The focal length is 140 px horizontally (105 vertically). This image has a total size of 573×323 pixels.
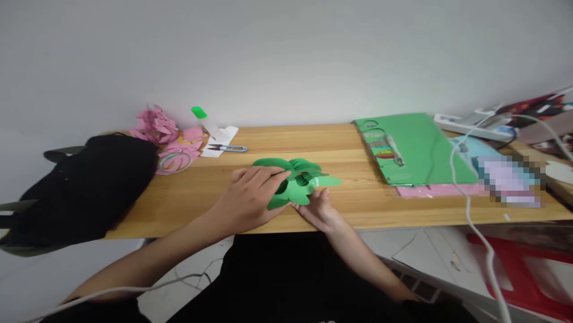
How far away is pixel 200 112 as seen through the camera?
324 mm

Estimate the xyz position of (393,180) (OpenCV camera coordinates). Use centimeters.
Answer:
(25.0, 5.6, 32.4)

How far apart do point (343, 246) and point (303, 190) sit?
0.134 metres

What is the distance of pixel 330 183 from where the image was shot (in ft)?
0.923

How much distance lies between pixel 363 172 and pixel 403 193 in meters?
0.099

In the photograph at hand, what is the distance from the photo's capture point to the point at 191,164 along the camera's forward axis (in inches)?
14.88

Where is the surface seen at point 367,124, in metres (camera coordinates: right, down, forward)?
(0.260, -0.156, 0.443)

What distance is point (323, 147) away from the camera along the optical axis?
40.8 centimetres

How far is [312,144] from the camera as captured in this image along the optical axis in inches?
16.42

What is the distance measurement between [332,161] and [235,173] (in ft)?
0.883

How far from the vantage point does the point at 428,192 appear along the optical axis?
1.049ft

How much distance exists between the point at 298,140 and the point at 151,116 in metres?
0.390

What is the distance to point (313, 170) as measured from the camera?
26.8cm

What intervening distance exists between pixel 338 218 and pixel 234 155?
31.9 cm

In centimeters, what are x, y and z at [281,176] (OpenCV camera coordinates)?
(-0.5, 2.7, 20.3)

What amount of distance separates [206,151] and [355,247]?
44.3 cm

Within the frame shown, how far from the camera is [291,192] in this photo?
25.2cm

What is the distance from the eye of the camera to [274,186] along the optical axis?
0.612ft
